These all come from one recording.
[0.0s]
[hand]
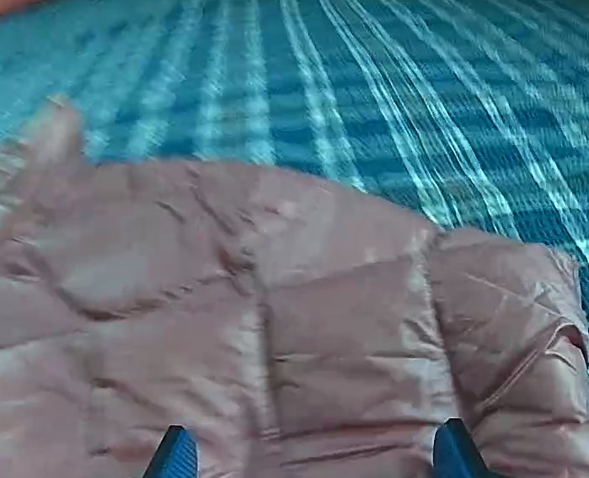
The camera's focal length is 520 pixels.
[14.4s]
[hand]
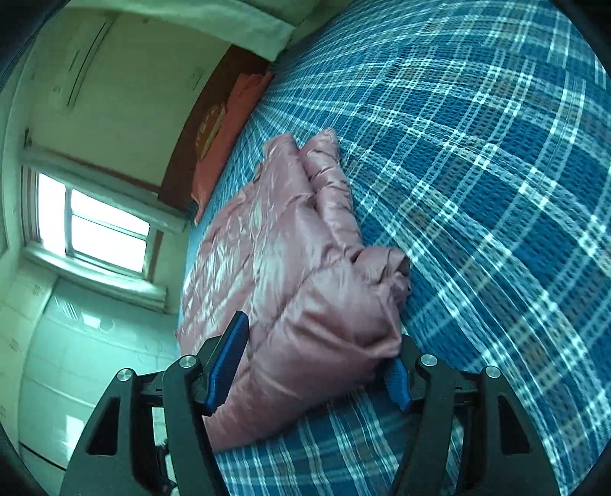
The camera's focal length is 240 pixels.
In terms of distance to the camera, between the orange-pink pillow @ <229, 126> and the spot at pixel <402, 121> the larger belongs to the orange-pink pillow @ <229, 126>.
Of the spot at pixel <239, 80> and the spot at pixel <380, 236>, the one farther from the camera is the spot at pixel <239, 80>.
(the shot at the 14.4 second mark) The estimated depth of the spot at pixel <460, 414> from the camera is 3 inches.
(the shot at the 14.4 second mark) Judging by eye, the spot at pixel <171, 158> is 69 inches from the camera.
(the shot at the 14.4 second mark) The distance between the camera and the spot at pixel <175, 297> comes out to 114 inches.
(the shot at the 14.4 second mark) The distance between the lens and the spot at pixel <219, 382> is 3 inches.
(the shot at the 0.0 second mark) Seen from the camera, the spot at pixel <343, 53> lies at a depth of 14 inches.
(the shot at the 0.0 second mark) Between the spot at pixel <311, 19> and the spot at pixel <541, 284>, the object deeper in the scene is the spot at pixel <311, 19>.
